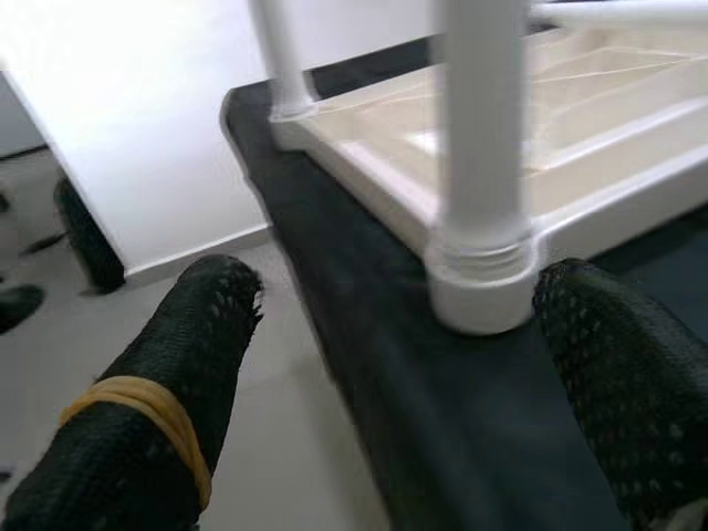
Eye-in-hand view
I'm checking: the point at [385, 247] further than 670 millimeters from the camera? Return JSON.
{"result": false}
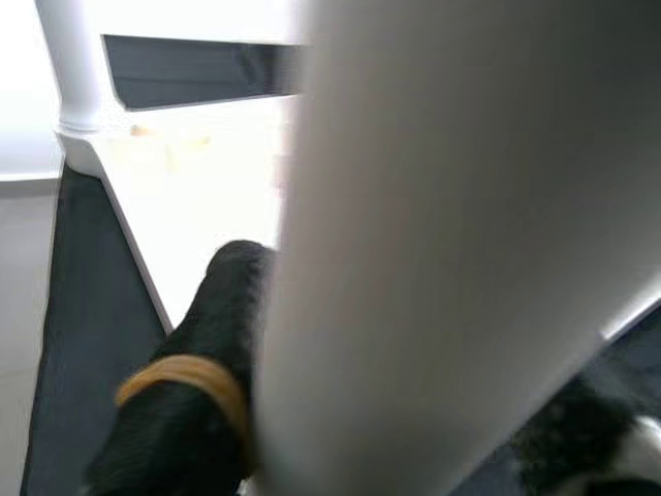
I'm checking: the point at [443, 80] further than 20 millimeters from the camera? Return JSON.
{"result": true}
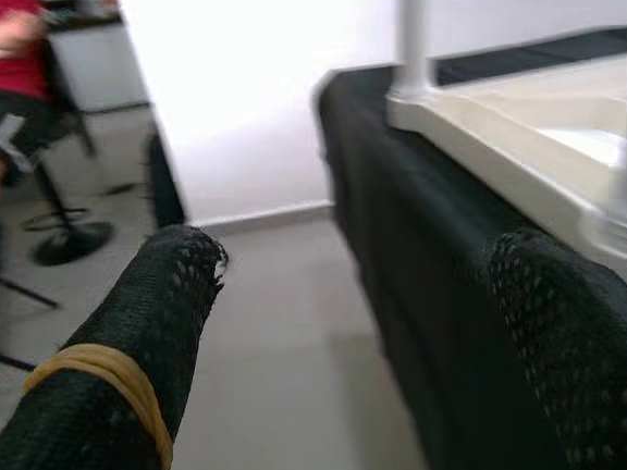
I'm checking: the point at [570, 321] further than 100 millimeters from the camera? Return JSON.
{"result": false}
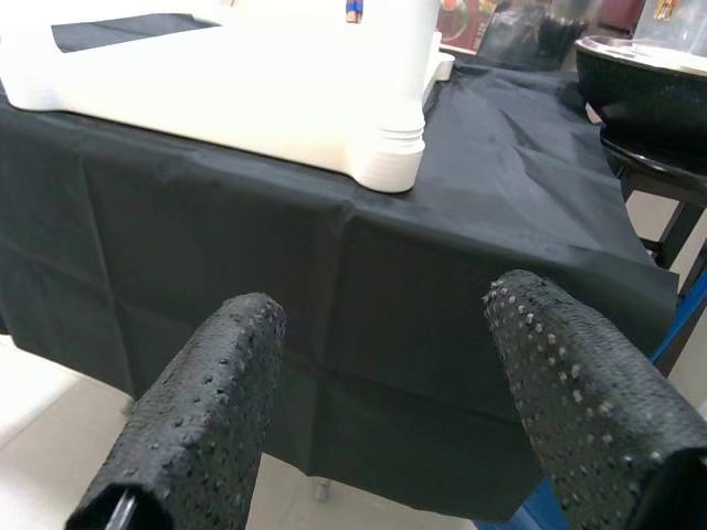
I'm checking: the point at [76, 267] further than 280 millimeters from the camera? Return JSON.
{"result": true}
